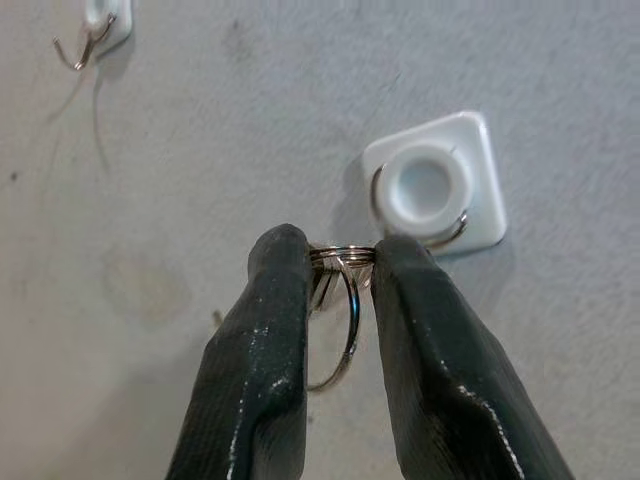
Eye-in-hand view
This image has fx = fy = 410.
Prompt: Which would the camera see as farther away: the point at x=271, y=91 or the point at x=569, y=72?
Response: The point at x=271, y=91.

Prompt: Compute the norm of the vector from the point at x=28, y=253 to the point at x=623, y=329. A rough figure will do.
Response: 13 inches.

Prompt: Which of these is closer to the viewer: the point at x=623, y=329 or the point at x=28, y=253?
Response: The point at x=623, y=329.

